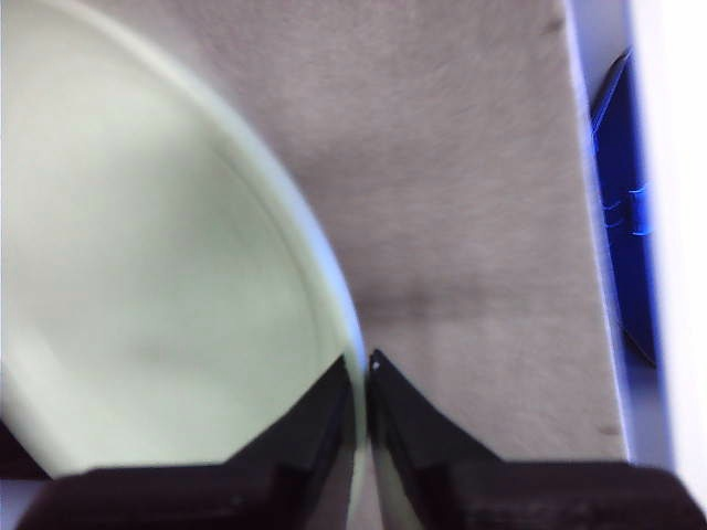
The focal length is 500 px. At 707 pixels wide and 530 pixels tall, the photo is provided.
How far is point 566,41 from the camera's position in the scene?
0.269m

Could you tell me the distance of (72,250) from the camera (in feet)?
0.642

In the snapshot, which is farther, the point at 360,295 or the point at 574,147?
the point at 360,295

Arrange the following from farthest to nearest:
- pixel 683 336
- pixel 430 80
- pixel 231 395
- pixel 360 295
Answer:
1. pixel 360 295
2. pixel 430 80
3. pixel 683 336
4. pixel 231 395

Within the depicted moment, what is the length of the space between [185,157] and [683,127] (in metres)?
0.242

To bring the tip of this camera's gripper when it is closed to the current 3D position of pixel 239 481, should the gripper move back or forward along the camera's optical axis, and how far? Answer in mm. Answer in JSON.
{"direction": "back", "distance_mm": 78}

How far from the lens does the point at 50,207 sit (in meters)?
0.190

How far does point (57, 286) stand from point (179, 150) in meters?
0.082

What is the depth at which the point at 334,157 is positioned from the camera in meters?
0.323

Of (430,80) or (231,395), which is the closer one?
(231,395)

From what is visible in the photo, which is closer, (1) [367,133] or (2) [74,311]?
(2) [74,311]

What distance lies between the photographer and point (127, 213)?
185 mm

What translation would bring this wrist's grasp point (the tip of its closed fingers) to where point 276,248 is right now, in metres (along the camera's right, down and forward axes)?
(-0.029, -0.033, 0.040)

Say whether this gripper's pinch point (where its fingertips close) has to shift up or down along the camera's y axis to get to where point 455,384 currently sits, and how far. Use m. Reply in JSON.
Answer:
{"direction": "down", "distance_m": 0.045}

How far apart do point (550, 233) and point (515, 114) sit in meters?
0.070

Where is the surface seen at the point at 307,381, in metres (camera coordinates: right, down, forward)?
(-0.019, 0.041, 0.175)

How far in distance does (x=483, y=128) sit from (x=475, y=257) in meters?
0.075

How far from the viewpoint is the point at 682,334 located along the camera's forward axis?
0.268 m

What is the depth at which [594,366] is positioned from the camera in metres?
0.276

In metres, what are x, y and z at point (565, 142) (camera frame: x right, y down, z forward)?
(0.110, -0.067, 0.273)

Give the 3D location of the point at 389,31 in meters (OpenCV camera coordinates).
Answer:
(0.016, -0.142, 0.304)

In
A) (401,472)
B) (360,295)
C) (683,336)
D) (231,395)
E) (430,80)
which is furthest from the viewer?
(360,295)

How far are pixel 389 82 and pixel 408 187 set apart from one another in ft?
0.213

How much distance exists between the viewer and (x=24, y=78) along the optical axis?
0.573ft

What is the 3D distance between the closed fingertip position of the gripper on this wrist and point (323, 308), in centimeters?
4.1

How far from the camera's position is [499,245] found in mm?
290

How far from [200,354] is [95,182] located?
0.243ft
